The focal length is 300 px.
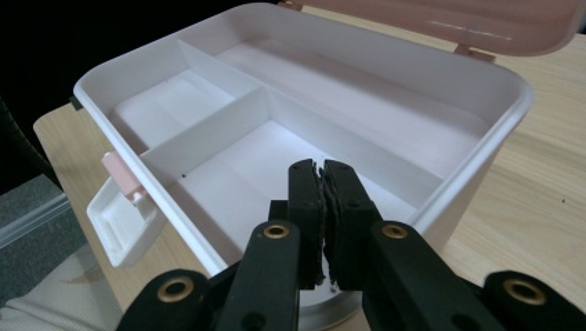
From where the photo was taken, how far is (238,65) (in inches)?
9.14

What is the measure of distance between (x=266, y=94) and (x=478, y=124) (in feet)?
0.368

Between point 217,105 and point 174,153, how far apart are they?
0.066 m

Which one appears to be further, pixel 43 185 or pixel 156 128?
pixel 43 185

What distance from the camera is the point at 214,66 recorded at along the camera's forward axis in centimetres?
20.4

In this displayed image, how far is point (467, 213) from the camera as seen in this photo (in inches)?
9.36

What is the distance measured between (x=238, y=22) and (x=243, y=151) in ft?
0.469

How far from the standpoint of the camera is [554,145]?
275 millimetres

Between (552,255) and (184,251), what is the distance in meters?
0.272

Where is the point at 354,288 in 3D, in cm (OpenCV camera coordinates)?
(1.5, 2.9, 7.0)

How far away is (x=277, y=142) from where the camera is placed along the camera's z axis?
0.162 m

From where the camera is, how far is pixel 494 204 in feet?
0.788

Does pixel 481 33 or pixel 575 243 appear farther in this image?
pixel 575 243

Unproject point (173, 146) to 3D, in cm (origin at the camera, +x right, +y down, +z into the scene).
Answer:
(-5.4, -0.8, 13.7)

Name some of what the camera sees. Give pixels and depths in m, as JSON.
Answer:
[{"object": "inner dividers", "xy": [228, 117], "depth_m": 0.156}]

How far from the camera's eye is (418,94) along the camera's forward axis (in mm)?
179

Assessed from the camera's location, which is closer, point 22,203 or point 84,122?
point 84,122

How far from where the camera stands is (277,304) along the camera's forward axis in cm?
4.7
